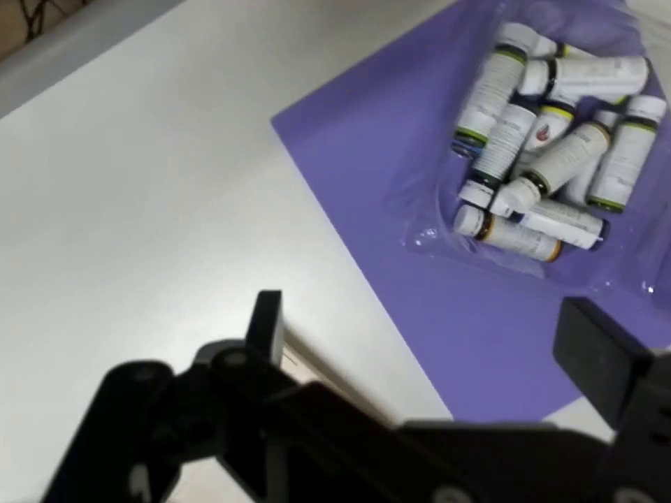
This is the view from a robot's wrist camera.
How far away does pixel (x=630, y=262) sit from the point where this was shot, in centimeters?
41.3 cm

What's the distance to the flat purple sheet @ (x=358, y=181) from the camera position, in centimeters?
38.4 cm

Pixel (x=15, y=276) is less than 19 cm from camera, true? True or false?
false

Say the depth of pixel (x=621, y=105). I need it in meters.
0.360 m

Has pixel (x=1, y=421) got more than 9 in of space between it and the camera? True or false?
true

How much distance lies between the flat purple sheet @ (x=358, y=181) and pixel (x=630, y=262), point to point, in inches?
9.0 in

